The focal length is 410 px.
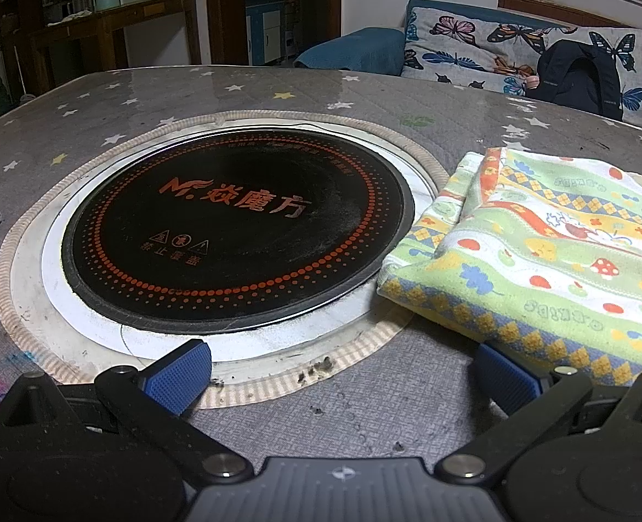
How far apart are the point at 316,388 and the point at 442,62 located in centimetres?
147.2

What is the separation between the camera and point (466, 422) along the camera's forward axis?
0.379ft

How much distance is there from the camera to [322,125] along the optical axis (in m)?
0.300

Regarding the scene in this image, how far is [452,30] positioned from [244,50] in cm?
135.2

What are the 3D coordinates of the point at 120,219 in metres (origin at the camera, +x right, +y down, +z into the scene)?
(-0.116, -0.023, 0.212)

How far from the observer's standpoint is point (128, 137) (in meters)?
0.308

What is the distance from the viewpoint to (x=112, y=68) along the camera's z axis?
145.0 centimetres

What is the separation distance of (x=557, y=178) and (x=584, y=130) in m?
0.193

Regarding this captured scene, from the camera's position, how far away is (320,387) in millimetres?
129

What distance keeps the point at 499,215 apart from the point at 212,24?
88.90 inches

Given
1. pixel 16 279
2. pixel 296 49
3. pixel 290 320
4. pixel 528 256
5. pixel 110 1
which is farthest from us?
pixel 296 49

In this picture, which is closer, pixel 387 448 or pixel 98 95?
pixel 387 448

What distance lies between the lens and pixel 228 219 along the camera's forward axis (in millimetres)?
205

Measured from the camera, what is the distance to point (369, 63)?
3.666ft

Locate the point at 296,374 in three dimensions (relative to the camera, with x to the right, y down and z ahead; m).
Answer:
(-0.009, 0.039, 0.134)

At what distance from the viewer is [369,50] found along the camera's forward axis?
44.27 inches

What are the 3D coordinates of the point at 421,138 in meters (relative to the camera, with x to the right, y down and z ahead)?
(0.072, -0.088, 0.275)

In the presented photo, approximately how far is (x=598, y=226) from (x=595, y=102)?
116.8 centimetres

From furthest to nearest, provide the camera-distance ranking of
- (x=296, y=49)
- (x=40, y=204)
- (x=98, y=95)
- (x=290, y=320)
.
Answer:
(x=296, y=49)
(x=98, y=95)
(x=40, y=204)
(x=290, y=320)

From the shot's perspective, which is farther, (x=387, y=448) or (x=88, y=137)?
(x=88, y=137)

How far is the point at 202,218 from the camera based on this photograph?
0.207 m

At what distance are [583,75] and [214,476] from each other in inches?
52.66

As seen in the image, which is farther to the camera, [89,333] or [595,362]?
[89,333]
